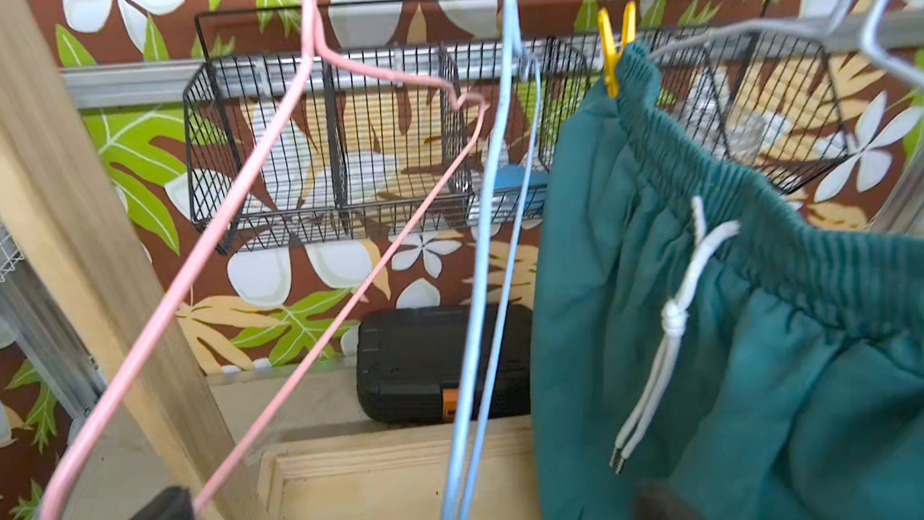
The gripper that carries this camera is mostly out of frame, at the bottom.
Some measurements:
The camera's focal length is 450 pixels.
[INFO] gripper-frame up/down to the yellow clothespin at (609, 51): 2.5 inches up
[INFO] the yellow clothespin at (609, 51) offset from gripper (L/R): 5.3 inches to the right
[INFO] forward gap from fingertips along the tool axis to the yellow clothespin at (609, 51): 10.9 inches
